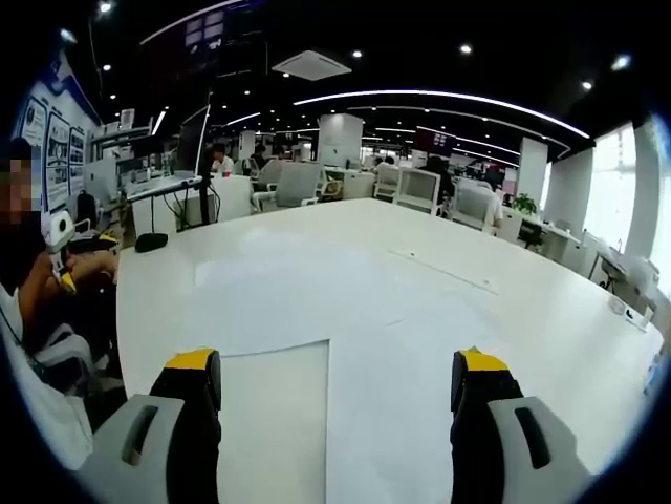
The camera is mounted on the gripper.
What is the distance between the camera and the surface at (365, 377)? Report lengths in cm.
20.4 centimeters.
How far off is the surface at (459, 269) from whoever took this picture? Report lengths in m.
0.463 meters.
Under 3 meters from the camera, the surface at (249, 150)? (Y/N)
N.
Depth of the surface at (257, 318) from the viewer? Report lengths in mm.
272 millimeters.
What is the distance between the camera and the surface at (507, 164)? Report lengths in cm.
411.7 centimeters.
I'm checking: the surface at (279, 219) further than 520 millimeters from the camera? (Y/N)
Y.
